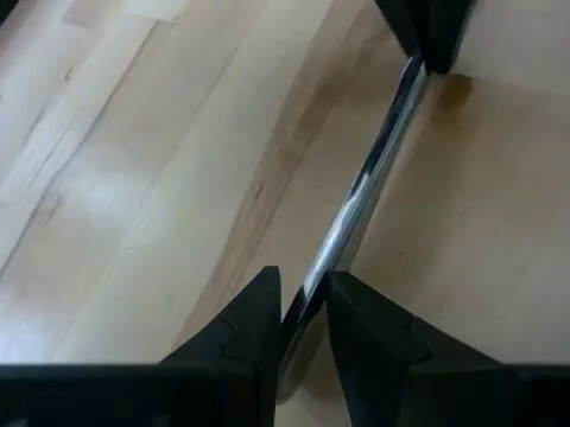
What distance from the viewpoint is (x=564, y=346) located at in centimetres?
9.5

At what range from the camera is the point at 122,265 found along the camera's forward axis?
14.3 cm

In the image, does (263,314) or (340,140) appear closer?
(263,314)

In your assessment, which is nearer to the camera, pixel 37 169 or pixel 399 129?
pixel 399 129

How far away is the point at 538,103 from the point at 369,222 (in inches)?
2.38

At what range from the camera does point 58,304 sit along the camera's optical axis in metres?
0.146

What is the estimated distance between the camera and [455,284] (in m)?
0.107

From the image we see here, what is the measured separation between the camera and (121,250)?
14.5 cm

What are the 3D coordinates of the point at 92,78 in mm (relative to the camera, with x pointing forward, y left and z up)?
(185, 95, 66)

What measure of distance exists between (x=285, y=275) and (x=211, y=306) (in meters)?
0.027

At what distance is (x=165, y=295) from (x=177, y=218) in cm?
2.9

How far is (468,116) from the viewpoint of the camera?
0.122 meters

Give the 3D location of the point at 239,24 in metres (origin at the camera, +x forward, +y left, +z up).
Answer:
(0.166, 0.020, 0.082)

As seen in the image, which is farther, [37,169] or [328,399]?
[37,169]

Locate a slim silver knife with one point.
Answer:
(362, 189)

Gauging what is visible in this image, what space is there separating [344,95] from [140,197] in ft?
0.287

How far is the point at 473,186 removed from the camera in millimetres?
114

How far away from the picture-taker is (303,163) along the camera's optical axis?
0.439 ft
